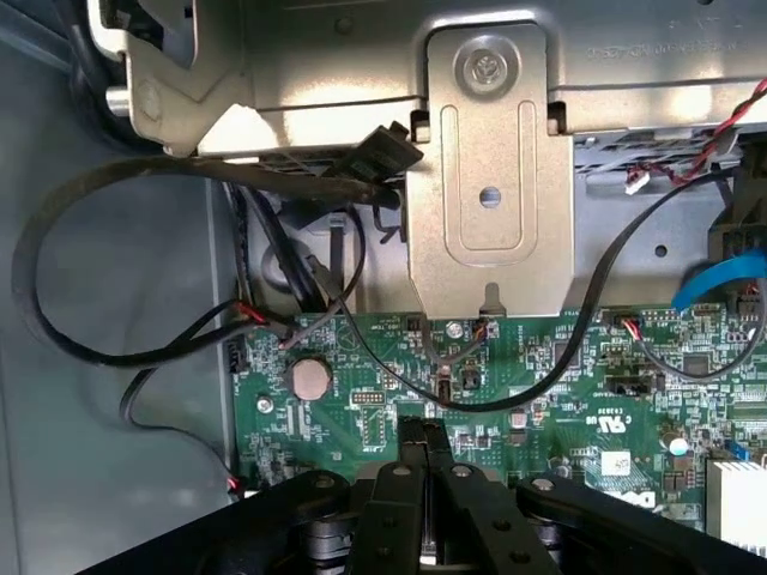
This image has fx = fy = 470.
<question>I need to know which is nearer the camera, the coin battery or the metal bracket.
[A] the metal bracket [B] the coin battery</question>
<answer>[A]</answer>
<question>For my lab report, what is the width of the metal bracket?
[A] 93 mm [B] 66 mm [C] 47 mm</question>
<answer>[C]</answer>
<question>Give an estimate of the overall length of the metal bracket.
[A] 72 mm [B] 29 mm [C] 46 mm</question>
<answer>[A]</answer>
